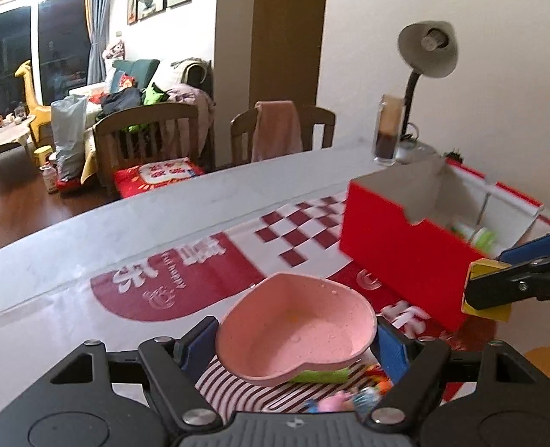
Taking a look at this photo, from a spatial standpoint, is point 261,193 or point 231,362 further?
point 261,193

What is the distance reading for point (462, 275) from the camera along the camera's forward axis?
0.287 metres

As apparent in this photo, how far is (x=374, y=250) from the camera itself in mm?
390

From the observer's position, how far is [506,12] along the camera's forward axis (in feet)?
1.950

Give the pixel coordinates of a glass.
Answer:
[388,135]

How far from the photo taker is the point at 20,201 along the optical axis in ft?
6.879

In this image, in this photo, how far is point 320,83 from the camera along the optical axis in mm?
1298

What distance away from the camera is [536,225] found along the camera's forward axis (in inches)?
22.19

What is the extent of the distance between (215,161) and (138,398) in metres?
2.148

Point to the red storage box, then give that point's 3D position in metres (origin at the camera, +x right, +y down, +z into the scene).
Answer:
[401, 247], at (0.146, 0.026, 0.352)

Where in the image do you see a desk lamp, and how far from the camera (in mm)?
(425, 62), 602 mm

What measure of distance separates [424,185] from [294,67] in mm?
2196

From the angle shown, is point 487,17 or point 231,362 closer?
point 231,362

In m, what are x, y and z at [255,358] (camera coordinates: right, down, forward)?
(-0.010, 0.061, 0.137)

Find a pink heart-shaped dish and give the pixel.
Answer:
(296,331)

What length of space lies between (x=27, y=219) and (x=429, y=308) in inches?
100.11

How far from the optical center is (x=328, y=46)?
1.200 metres

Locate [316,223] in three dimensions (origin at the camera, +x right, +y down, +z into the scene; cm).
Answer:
(6.6, -0.1, 50.3)

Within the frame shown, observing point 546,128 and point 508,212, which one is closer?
point 508,212

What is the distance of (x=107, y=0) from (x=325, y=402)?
4.956m

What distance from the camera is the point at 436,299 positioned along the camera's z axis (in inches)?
12.74
